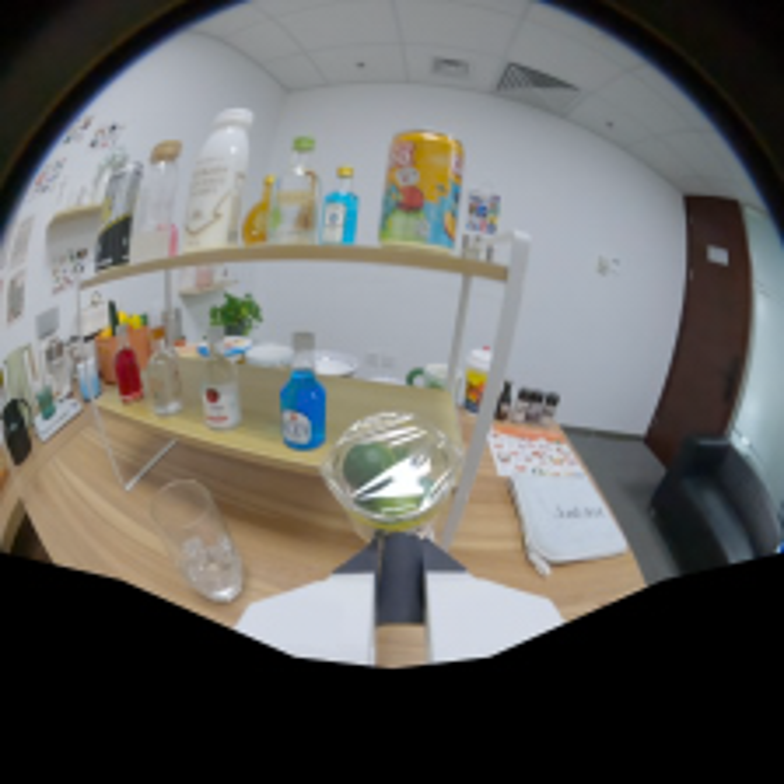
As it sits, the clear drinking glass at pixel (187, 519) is fourteen centimetres tall.
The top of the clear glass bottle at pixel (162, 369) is twenty-five centimetres above the table.
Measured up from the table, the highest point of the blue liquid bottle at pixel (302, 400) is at twenty-five centimetres.
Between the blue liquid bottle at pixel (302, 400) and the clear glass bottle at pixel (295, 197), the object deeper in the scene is the blue liquid bottle.
